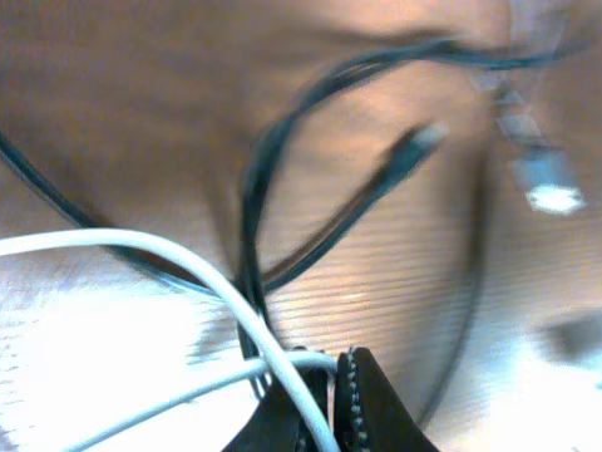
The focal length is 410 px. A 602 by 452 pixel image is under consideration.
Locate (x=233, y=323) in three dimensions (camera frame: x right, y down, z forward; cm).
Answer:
(-2.3, 3.3, 14.1)

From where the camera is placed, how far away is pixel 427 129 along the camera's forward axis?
0.523ft

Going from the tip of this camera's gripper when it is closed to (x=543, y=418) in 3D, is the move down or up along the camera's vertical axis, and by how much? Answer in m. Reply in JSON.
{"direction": "down", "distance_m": 0.078}

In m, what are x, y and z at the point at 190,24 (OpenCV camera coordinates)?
(-0.032, -0.059, 0.122)

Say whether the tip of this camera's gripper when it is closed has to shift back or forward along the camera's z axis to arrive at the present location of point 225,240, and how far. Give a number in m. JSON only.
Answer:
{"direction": "forward", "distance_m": 0.042}

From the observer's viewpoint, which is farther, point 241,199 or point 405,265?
point 405,265

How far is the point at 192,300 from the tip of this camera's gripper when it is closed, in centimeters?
5.9

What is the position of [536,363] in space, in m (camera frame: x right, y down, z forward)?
(0.128, 0.075, 0.211)

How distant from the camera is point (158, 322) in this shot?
13.3 centimetres

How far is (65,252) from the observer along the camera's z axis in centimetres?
12.0

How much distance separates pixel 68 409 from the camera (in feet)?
0.419

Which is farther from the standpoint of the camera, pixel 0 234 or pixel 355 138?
pixel 355 138

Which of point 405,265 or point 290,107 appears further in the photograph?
point 405,265

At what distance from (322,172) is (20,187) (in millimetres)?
89

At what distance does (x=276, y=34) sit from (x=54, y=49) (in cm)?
6.2

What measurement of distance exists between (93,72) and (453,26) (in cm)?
12.9

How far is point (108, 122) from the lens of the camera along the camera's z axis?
0.119 m

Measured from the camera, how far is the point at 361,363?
0.082m

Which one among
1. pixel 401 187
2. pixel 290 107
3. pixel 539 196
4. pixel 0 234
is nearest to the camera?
pixel 0 234

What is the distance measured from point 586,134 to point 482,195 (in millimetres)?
76

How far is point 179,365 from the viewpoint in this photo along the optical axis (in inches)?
5.43

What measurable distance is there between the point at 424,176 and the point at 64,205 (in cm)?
12.5

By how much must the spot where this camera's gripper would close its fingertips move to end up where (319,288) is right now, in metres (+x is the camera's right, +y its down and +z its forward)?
(0.001, -0.011, 0.058)

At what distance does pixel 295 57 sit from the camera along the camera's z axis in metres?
0.135

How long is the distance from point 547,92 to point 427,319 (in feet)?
0.394

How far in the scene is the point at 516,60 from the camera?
0.562 ft

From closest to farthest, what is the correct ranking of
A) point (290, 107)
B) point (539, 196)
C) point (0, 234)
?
point (0, 234), point (290, 107), point (539, 196)
